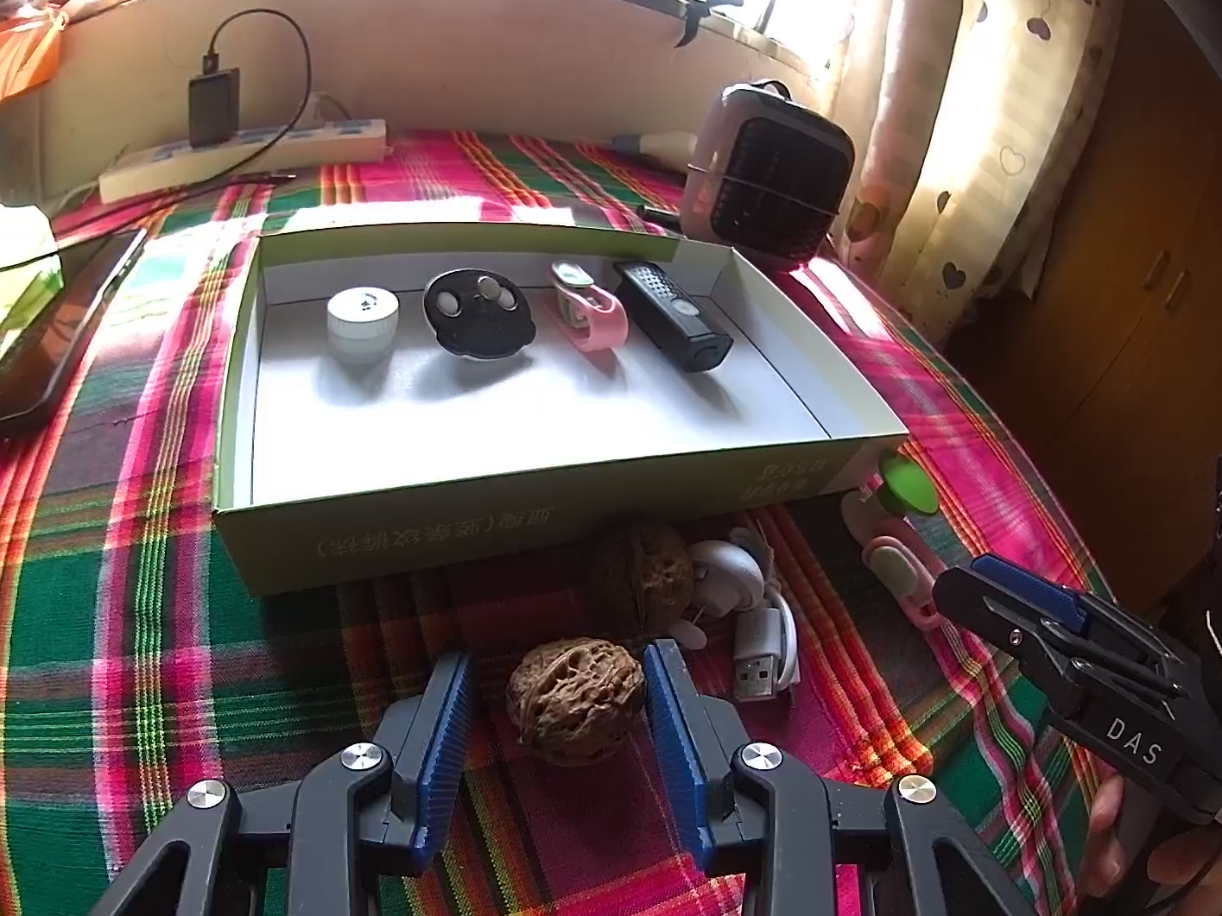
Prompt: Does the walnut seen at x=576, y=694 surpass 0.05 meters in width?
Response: no

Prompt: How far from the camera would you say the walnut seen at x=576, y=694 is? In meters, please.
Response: Estimated at 0.107 meters.

